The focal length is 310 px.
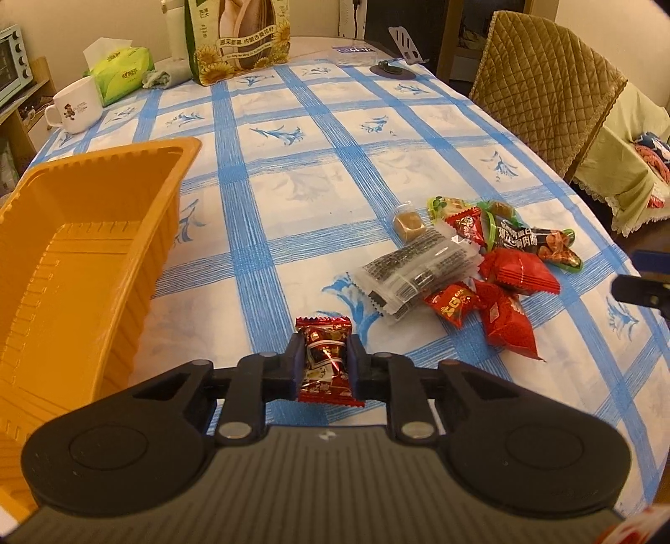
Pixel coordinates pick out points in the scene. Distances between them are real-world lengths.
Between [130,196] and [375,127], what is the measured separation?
0.917 ft

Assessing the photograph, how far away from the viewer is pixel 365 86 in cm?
43.5

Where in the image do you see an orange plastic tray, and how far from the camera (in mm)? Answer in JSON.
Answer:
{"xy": [75, 268], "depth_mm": 207}

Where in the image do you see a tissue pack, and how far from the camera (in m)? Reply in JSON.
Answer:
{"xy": [119, 71], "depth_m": 0.415}

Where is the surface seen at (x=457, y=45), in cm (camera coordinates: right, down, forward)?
(127.4, -212.8, 229.0)

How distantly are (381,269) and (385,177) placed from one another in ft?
0.407

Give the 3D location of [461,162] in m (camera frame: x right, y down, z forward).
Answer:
(0.149, -0.113, 0.312)

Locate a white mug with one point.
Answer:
[77, 107]

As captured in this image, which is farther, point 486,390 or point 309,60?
point 309,60

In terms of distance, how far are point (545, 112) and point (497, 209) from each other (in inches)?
25.74

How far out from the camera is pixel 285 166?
0.953 ft

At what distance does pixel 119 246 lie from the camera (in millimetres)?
223

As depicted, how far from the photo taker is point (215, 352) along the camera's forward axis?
0.177 metres

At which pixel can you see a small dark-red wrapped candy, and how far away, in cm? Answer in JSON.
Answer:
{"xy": [326, 362], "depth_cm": 14.2}

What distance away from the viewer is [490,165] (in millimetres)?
316

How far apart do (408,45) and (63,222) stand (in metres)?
0.584

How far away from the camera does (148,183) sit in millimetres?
219

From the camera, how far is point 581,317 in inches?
7.72

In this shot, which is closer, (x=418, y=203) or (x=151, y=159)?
(x=151, y=159)

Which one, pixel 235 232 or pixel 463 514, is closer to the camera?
pixel 463 514

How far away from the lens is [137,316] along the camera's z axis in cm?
16.3
